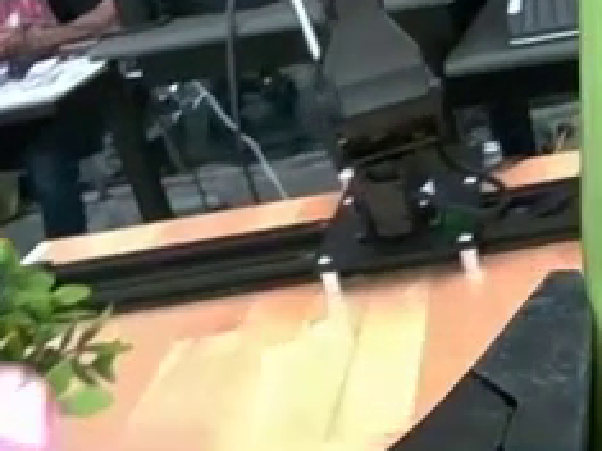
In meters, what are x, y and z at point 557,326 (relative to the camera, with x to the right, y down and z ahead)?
(0.027, 0.011, 0.085)

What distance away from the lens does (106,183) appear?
8.805ft

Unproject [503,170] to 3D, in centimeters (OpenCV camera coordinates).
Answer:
(18.4, -5.0, 74.1)

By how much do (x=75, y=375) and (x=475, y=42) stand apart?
0.63 metres

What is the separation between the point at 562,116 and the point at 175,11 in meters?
0.51

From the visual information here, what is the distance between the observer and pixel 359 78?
0.57m

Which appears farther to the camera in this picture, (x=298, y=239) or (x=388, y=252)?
(x=298, y=239)

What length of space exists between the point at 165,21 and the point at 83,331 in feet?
2.19

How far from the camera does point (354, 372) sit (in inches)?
21.22

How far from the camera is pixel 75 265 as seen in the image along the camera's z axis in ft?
2.60

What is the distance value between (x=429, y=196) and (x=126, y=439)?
0.27 m

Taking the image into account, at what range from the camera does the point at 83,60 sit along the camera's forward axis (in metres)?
2.19

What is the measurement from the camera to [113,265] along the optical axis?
759 millimetres

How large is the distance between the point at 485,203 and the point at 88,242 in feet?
1.37

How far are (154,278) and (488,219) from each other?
0.28m

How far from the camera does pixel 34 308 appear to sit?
48.2 centimetres

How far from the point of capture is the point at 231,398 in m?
0.56

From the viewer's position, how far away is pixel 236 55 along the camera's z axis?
99.2 centimetres

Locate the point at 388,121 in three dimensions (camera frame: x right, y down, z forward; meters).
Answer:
(0.063, -0.074, 0.590)
